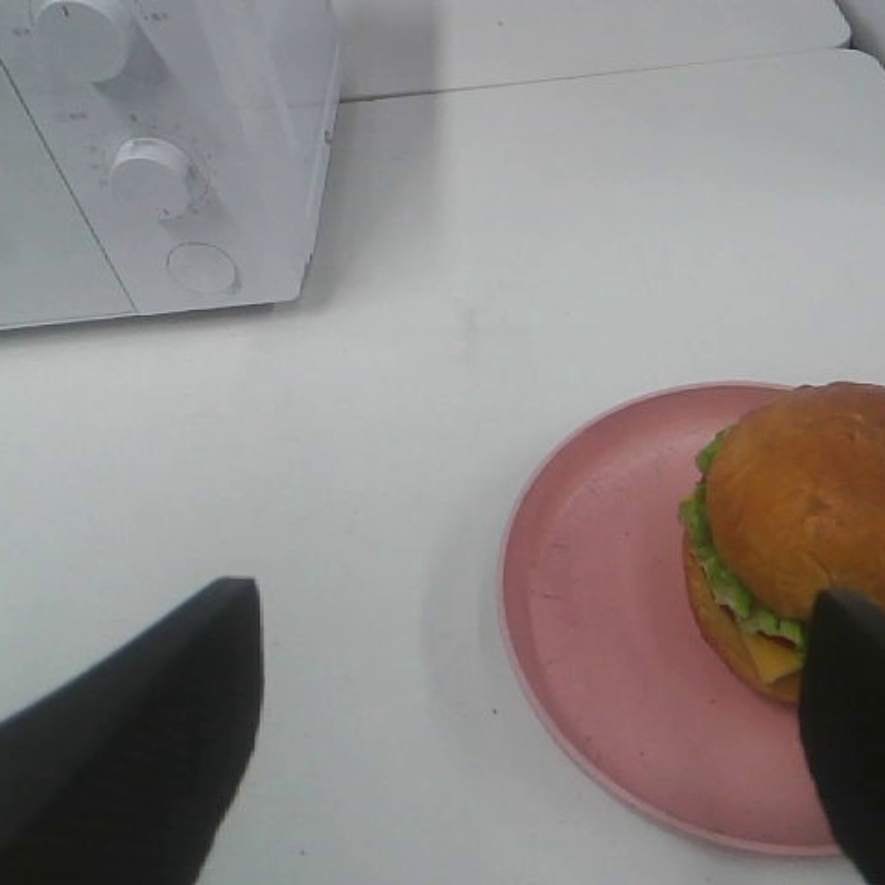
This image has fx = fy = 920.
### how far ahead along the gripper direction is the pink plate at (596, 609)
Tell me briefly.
Something like 0.232 m.

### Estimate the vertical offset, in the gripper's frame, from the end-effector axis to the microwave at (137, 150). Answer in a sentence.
The microwave is 0.029 m up.

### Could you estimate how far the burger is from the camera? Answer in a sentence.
I'd estimate 0.303 m.

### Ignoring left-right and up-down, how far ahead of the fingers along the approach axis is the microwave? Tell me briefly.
Looks like 0.357 m.

